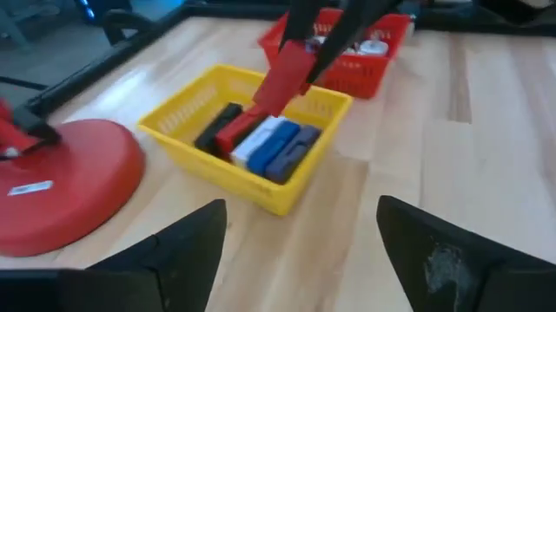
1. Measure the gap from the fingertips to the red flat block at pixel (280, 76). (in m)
0.072
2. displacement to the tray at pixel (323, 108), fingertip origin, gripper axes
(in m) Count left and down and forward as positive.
-0.028, -0.012, 0.154
